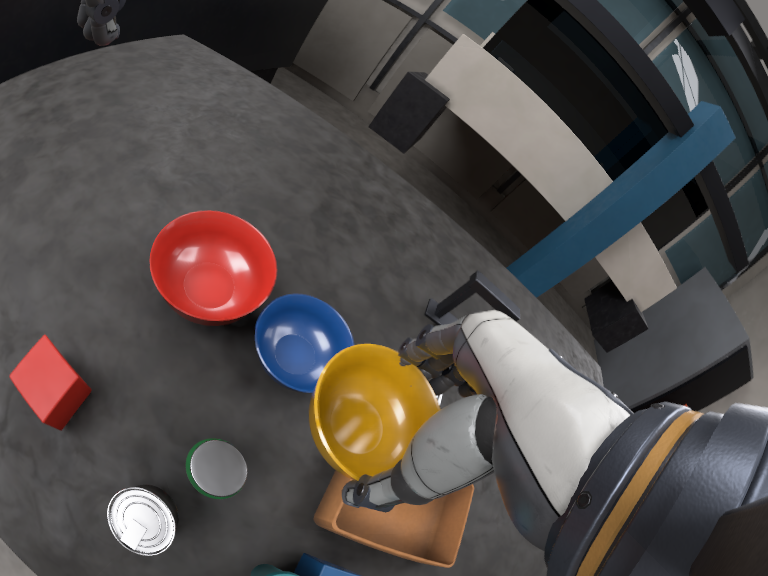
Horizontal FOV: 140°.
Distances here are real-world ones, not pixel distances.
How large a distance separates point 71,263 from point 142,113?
36.4 cm

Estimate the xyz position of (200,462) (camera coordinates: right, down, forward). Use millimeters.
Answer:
(-142, 135, 187)

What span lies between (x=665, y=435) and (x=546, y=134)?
182.7cm

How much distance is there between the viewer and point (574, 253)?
5.020 feet

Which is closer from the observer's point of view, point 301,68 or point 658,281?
point 658,281

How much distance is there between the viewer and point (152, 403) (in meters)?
0.244

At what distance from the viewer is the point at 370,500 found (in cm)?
12.2

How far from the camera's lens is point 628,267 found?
5.462ft

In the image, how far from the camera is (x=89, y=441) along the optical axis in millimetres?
181

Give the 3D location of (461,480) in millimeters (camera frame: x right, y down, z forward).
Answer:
(26, 64, 88)

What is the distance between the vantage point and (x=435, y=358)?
0.182 m

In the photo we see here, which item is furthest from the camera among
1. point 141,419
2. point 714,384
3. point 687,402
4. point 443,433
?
point 687,402

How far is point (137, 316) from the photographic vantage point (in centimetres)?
27.7

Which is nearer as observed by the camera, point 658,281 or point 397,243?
point 397,243

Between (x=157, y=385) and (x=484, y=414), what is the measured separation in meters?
0.323

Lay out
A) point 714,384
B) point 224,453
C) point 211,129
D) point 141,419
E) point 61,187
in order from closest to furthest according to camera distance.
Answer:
1. point 224,453
2. point 141,419
3. point 61,187
4. point 211,129
5. point 714,384

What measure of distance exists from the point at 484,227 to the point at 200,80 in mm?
3024

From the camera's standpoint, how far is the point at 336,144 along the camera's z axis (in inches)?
27.91

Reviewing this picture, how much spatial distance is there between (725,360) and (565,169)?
2.678 meters

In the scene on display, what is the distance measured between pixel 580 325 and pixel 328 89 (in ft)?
13.603

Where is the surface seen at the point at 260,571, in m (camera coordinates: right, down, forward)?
(-0.113, 0.261, 0.188)

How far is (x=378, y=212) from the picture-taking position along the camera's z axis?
64.2 cm

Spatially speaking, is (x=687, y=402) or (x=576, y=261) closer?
(x=576, y=261)
